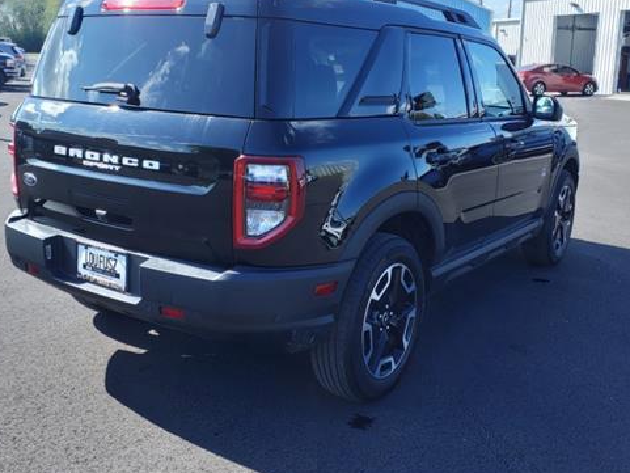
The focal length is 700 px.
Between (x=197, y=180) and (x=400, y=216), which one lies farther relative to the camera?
(x=400, y=216)

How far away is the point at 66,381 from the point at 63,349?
438 mm

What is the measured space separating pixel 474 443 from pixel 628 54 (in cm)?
3553

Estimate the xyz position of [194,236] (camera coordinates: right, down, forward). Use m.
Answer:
(-0.52, 0.00, 3.02)

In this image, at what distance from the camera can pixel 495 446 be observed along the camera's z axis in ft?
10.9

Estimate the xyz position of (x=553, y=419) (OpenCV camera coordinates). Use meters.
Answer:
(1.18, 0.91, 3.59)

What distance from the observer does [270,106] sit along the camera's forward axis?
9.61ft

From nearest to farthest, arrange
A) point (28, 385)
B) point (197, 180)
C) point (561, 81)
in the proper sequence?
1. point (197, 180)
2. point (28, 385)
3. point (561, 81)

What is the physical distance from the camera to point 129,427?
3.33 metres

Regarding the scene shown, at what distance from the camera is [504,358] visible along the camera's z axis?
14.1 feet

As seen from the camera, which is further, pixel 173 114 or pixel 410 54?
pixel 410 54

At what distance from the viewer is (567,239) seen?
643 cm

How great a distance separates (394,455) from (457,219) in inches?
62.3

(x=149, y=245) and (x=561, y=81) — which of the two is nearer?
(x=149, y=245)

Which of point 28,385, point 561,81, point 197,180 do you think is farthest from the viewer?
point 561,81

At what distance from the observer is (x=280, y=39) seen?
2.99 m

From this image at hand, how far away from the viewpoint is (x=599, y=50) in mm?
33907

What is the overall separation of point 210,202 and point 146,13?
1.04 metres

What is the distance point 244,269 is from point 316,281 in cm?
33

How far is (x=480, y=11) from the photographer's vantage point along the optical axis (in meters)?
42.7

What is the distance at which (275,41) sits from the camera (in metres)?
2.98

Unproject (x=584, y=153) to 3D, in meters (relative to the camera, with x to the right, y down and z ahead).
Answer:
(5.26, -1.62, 14.03)

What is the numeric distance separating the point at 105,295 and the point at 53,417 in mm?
685
